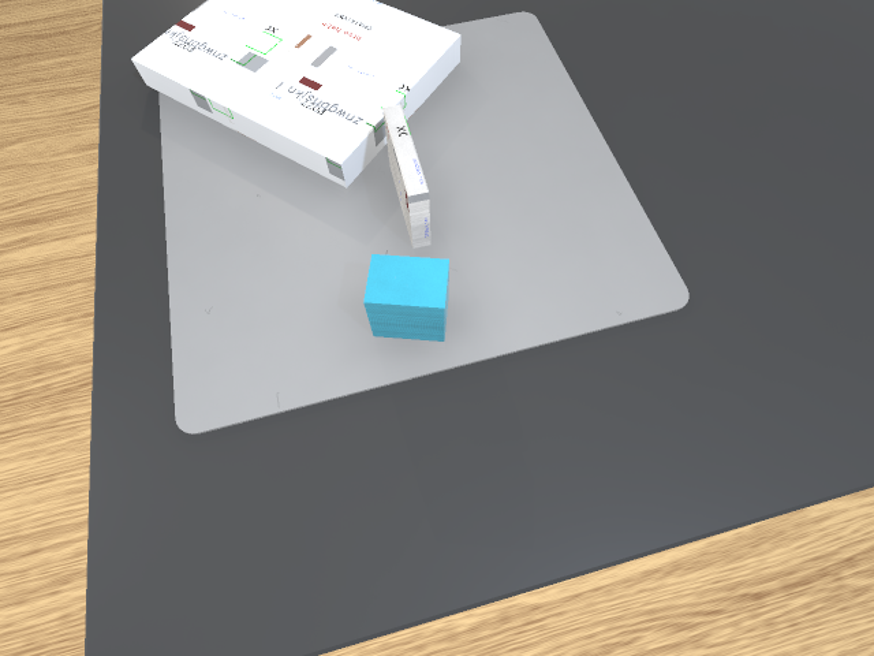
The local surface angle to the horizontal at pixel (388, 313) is 90°.
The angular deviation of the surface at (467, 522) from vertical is 90°.
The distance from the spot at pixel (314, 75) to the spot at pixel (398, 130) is 0.105 m.
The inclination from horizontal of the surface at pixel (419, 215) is 90°.
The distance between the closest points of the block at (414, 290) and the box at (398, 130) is 0.032 m.
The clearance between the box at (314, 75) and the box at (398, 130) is 0.014 m.
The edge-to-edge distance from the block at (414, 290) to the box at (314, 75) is 0.082 m.
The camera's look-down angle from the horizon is 64°.
